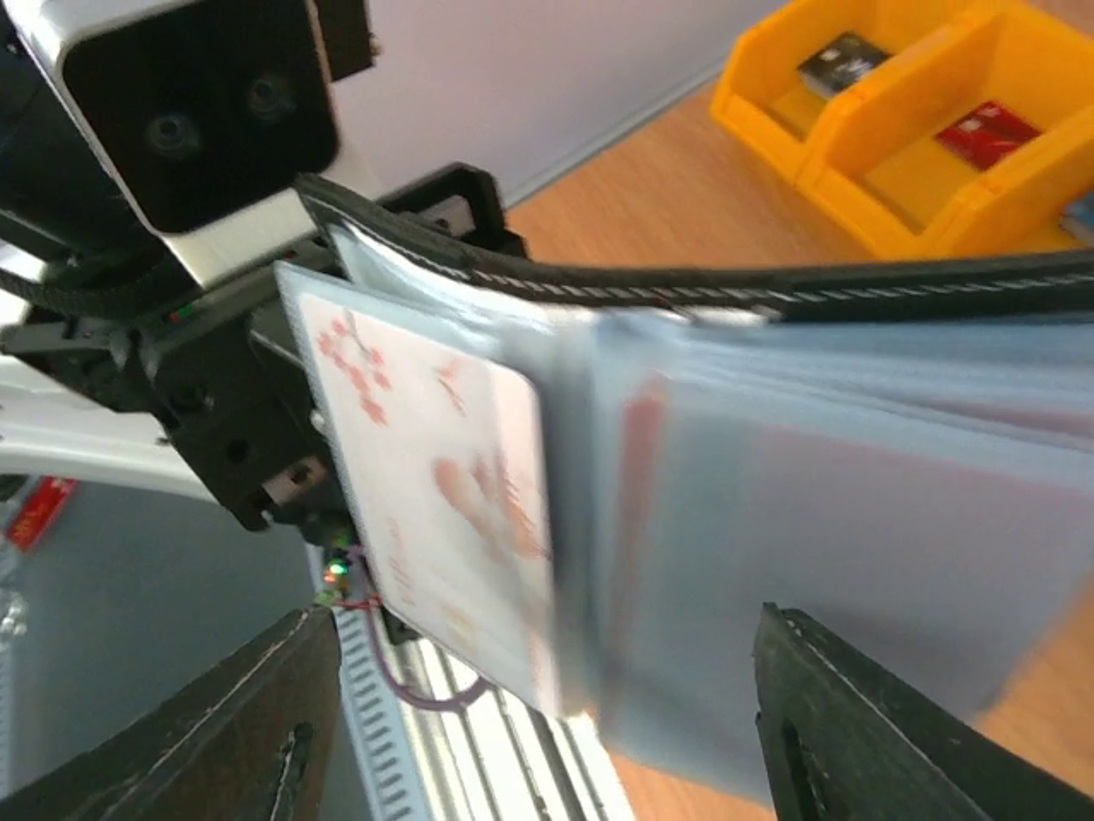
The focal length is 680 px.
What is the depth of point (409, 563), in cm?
14.2
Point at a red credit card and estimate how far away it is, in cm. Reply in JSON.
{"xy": [988, 132], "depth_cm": 51.5}
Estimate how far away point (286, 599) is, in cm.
56.6
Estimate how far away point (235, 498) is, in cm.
16.9
